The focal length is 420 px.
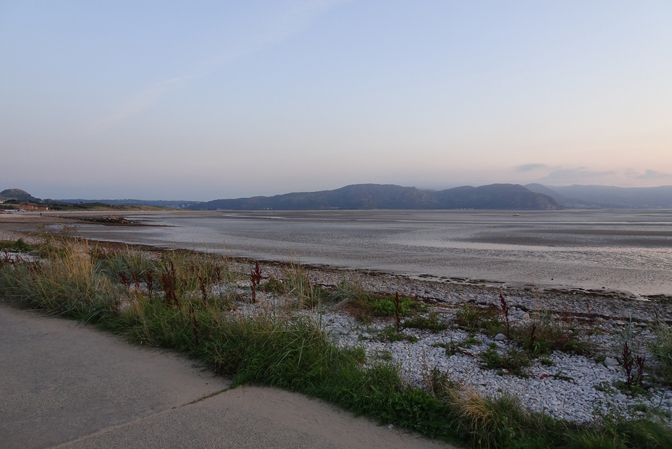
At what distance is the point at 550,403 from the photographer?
4.11 metres

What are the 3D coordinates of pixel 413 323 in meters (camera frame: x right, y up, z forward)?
(1.25, -1.59, 6.66)

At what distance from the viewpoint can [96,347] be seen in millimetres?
5562

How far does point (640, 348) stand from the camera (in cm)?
548

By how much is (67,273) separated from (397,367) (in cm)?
684

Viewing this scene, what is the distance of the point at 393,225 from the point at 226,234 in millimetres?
20499

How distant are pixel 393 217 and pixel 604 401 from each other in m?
71.2

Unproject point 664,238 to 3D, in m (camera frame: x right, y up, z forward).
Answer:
(22.04, -0.97, 27.86)

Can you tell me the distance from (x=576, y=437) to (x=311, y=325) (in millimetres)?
3009

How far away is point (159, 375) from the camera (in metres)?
4.66

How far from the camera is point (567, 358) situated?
5258mm

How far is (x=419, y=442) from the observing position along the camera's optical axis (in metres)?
3.48

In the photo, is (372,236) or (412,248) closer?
(412,248)

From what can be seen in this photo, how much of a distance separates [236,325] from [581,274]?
545 inches

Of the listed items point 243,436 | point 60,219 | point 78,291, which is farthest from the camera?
point 60,219

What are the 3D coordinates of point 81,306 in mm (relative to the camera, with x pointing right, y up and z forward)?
(-4394, -1414, 7156)

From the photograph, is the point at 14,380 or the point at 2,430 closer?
the point at 2,430

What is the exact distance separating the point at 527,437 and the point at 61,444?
3.77 m

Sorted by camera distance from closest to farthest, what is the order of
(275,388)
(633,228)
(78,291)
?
(275,388) < (78,291) < (633,228)

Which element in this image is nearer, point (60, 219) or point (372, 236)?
point (372, 236)

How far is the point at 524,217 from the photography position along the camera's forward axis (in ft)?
237

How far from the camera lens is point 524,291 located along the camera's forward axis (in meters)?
11.7

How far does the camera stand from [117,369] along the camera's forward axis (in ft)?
15.8
